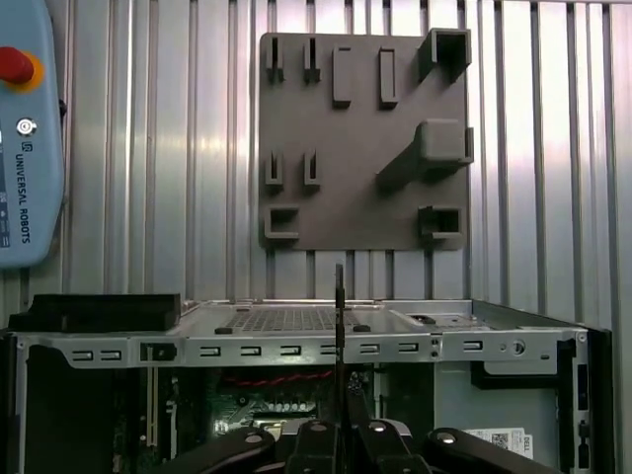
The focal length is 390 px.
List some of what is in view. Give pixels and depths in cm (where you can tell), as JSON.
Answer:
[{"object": "teach pendant", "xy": [25, 137], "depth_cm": 34.2}, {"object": "ram", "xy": [338, 315]}]

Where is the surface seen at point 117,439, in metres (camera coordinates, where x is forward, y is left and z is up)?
(0.358, 0.184, -0.184)

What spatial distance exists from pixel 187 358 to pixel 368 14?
14.78 inches

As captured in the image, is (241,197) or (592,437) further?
(241,197)

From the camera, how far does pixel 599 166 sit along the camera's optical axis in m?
0.405

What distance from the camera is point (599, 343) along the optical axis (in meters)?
0.227

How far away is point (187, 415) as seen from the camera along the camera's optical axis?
314 mm

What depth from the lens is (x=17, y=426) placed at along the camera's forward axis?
0.210 metres

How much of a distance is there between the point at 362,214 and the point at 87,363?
26.2 cm

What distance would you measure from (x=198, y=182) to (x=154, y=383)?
7.53 inches

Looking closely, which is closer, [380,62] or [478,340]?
[478,340]

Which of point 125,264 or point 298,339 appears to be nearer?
point 298,339

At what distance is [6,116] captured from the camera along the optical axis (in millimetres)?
342

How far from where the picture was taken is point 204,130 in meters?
0.386

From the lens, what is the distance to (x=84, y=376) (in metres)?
0.308

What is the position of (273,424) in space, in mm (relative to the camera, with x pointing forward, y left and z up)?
(354, 39, -167)

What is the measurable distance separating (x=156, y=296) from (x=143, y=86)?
0.243 metres

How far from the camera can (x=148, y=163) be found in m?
0.382
